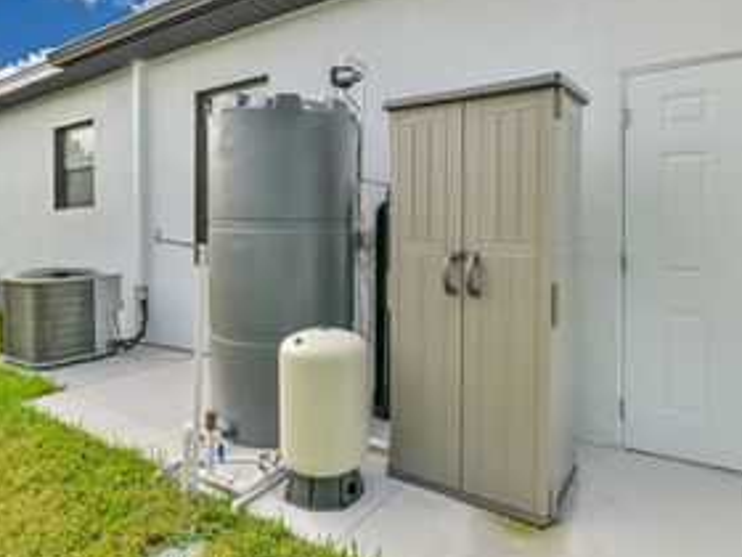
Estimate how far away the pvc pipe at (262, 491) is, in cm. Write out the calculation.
Edge pixels: (231, 507), (286, 471)
Actual span ~ 32.0 cm
Span in pixels = sqrt((286 - 231)**2 + (507 - 471)**2) = 66 px
Focal length ~ 480 px
Depth = focal length * actual span / span in pixels = 480 * 32.0 / 66 = 232.7 cm
